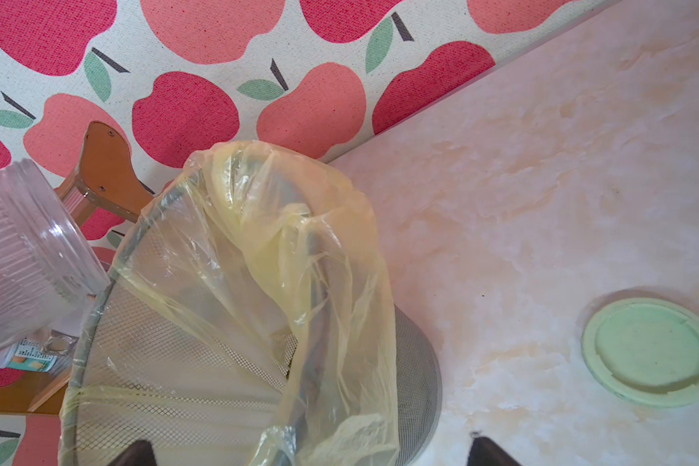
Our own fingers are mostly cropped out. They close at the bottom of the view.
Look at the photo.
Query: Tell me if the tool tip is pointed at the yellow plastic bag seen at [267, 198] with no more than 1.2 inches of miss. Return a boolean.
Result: False
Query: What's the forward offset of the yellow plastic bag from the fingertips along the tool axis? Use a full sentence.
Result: The approach-axis offset between the TCP and the yellow plastic bag is 4.6 inches.
